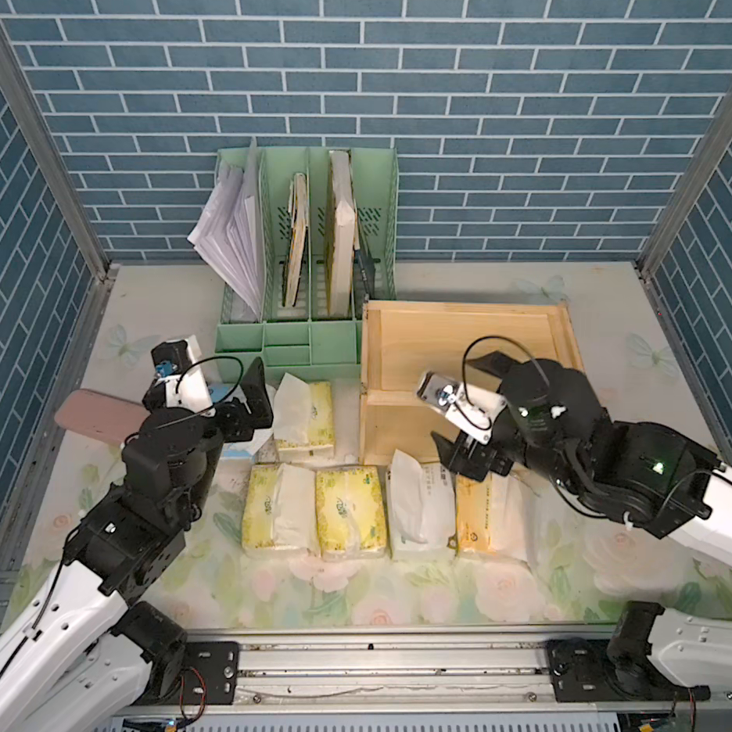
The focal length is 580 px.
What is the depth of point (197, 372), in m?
0.62
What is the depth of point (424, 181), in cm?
111.5
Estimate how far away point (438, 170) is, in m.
1.09
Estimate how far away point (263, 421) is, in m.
0.67
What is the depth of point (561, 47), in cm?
91.6
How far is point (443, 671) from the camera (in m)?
0.77
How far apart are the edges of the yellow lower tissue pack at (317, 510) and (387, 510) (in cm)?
10.3
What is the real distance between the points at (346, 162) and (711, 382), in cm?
79.2
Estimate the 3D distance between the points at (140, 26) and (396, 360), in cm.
64.6
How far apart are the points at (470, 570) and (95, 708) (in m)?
0.50
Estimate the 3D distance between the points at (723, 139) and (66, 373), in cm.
129.6
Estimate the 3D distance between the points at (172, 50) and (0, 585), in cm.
85.4
